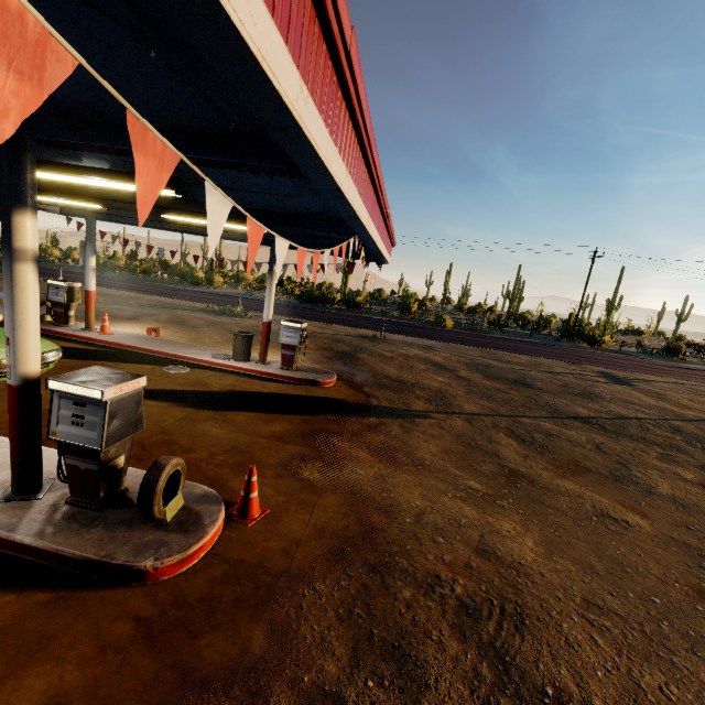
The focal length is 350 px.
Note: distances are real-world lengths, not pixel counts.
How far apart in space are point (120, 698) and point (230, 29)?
412cm

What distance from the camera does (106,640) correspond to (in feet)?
9.68

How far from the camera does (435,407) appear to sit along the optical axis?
402 inches

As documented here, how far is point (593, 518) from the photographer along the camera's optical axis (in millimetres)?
5828

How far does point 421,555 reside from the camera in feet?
14.6

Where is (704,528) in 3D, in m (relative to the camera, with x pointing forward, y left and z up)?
(5.98, -5.97, -2.98)

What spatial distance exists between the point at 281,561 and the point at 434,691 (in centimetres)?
191

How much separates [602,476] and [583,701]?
542 cm

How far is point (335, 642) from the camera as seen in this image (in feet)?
10.6

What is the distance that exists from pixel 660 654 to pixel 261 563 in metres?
4.24

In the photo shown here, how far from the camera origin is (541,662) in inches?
130

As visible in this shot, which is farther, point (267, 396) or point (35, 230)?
point (267, 396)

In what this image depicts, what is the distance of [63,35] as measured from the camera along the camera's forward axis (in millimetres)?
1963

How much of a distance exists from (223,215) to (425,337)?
20.2 m

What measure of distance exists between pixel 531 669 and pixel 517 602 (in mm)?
753

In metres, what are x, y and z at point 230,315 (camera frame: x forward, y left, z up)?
(19.89, 6.87, 2.08)

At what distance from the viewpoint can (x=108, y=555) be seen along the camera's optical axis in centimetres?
352

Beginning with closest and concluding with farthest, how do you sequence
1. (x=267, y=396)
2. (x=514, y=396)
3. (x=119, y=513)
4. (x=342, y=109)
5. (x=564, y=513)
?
(x=342, y=109)
(x=119, y=513)
(x=564, y=513)
(x=267, y=396)
(x=514, y=396)

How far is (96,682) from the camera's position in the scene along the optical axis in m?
2.66

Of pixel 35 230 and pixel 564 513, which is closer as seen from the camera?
pixel 35 230

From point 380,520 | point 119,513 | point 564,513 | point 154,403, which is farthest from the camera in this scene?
point 154,403

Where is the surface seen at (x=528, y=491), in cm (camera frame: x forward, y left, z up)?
(638, -318, -252)

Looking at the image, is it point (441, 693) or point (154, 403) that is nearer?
point (441, 693)
